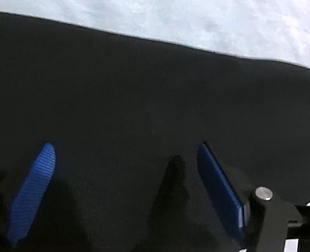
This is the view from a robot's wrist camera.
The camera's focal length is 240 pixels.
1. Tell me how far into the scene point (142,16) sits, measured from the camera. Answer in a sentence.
Its depth is about 18.0cm.
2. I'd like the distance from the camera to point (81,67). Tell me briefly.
14.6cm from the camera.
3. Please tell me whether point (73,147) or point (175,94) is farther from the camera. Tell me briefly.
Farther: point (175,94)
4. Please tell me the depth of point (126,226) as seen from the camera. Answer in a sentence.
I'd estimate 13.1cm.
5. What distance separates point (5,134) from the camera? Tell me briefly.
Close to 11.8cm.
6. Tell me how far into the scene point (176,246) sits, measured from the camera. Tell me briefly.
13.8cm from the camera.
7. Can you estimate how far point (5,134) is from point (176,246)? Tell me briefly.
Roughly 12.2cm in a straight line.
